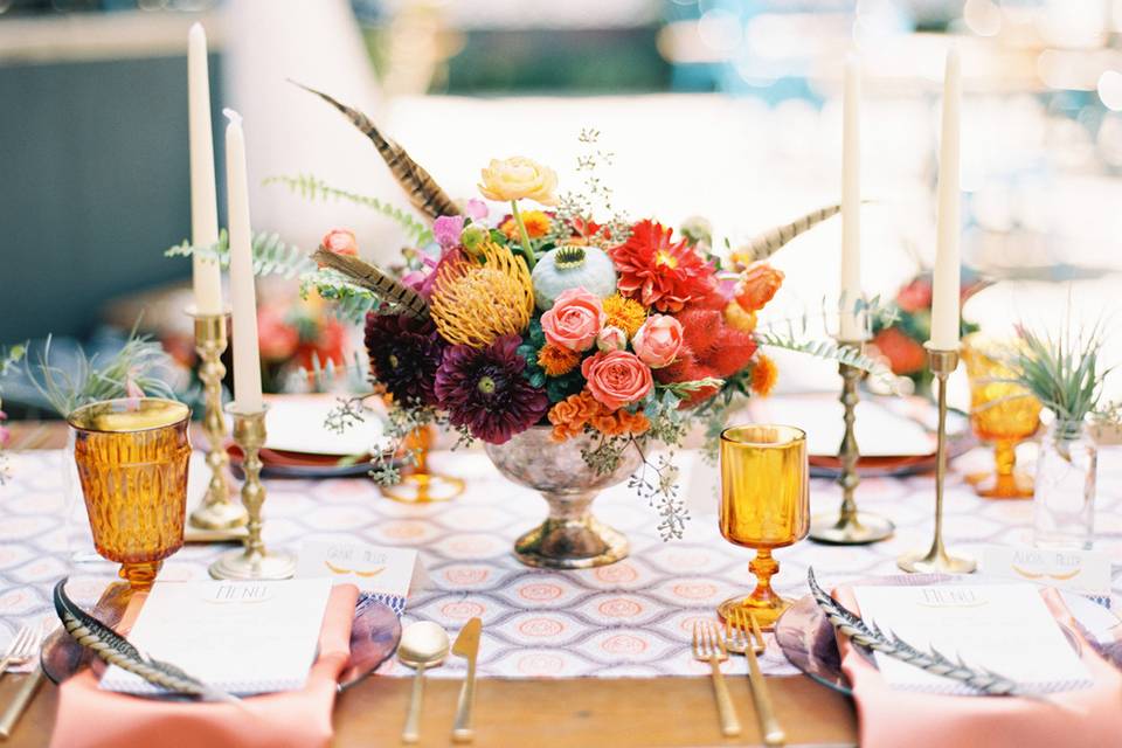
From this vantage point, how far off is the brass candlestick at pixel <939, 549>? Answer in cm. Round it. 149 centimetres.
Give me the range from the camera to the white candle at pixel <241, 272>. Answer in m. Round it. 1.43 metres.
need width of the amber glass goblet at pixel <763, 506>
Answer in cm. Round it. 6 centimetres.
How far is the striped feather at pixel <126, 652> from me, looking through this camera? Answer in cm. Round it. 128 centimetres.
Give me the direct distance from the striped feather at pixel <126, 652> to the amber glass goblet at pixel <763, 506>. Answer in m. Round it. 0.45 metres.
